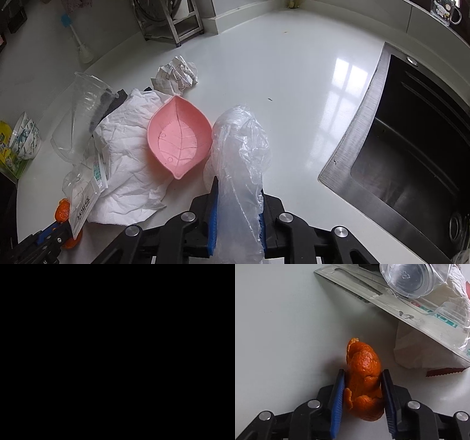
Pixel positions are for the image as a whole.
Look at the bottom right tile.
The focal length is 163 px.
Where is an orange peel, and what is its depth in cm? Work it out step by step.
Location: (364, 381)
Edges: (346, 379), (380, 379)
Size in pixels = 380 − 346 = 34 px
Actual size ≈ 2.4 cm
Distance = focal length × actual size ÷ size in pixels = 163 × 2.4 ÷ 34 = 11.5 cm
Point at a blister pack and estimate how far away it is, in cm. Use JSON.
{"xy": [417, 320], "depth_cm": 13.4}
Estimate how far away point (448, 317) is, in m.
0.14
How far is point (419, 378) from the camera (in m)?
0.15
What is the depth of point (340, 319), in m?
0.17
